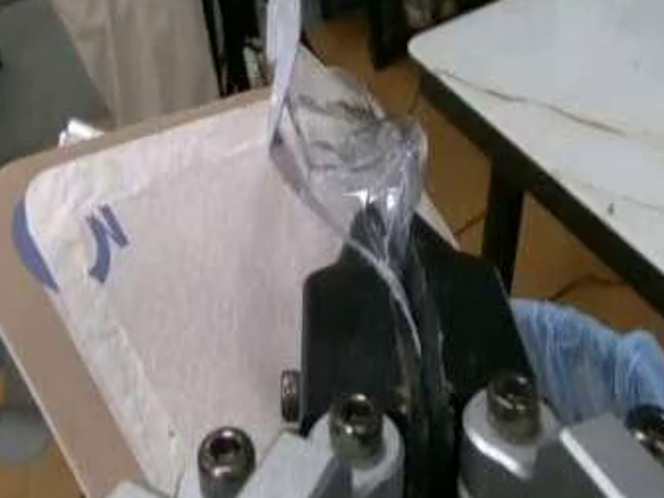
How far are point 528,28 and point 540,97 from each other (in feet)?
0.46

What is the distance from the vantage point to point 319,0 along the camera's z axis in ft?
10.40

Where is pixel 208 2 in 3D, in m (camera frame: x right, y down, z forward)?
(-0.265, -0.396, 1.363)

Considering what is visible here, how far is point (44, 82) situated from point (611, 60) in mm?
3049

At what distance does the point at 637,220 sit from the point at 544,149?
111 millimetres

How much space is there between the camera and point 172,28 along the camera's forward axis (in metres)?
1.18

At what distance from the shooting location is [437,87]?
2.436 ft

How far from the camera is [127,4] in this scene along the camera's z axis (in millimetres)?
1142

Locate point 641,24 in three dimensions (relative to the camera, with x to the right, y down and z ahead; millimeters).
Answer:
(339, -184, 701)

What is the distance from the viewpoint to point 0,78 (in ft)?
10.79

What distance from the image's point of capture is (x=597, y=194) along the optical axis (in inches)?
20.59

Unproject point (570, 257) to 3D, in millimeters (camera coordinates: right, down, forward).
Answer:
(630, 17, 1703)

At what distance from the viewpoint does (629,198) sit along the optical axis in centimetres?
51.0

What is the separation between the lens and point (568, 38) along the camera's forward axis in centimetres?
71.8

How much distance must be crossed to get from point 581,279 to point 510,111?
43.82 inches

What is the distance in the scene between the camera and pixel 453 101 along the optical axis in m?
0.71

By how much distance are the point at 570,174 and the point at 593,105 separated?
3.88 inches
